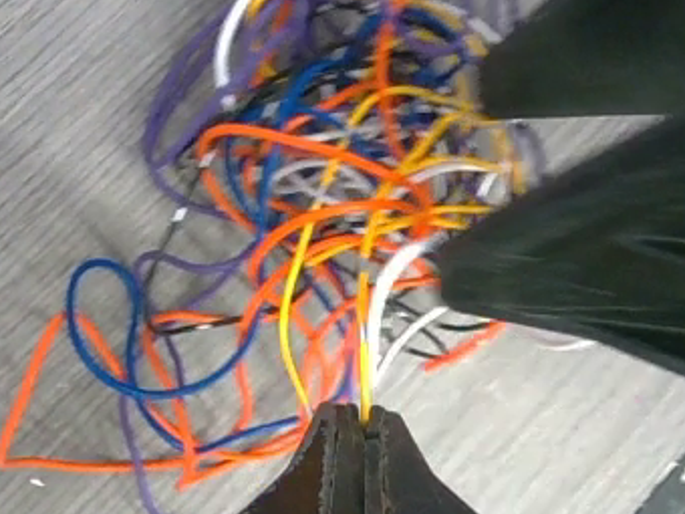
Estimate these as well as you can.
Could you check if the point at (637,41) is closer to the camera than 9.4 centimetres? (yes/no)

no

How much distance lies between the point at (567,289) and the point at (222,190), point to point, in centimetres? Number only.

9.5

I'd like the distance from the camera to the point at (510,240). I need it in centimetres. Number only.

12.0

Which is farther out, the point at (119,430) or the point at (567,289)?

point at (119,430)

How far into the scene is the point at (295,363), counting from the camera, in centimetres? Number only.

21.1

The point at (222,190) is less than 40 centimetres from camera, true? (yes/no)

yes

Under 40 centimetres from the camera, the point at (333,73)? (yes/no)

yes

How far apart are the point at (510,240) and the point at (637,41) in real space, point to point, in centimetres? Number only.

5.9

